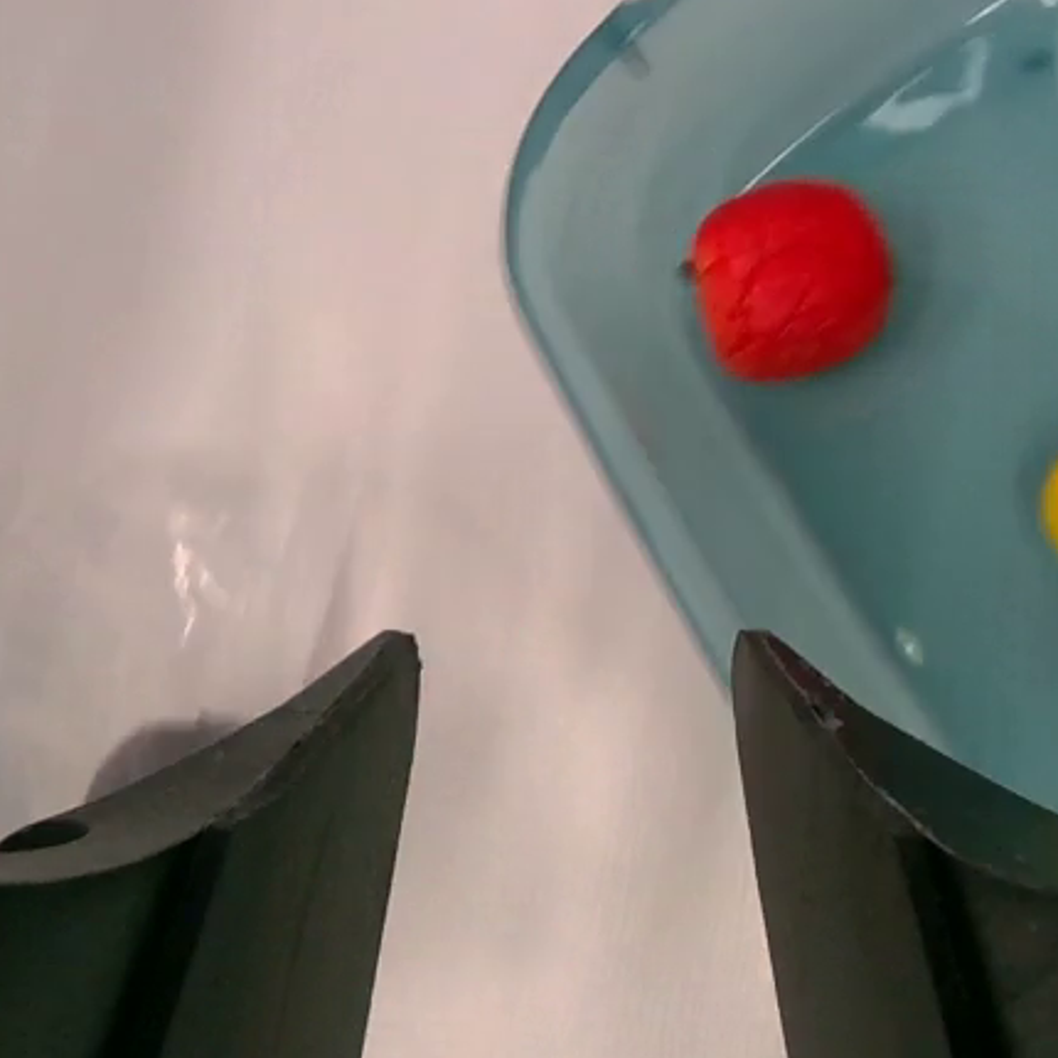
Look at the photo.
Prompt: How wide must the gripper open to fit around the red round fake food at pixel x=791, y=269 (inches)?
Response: 2.4 inches

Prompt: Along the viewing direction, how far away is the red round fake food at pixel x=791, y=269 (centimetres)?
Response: 29.9 centimetres

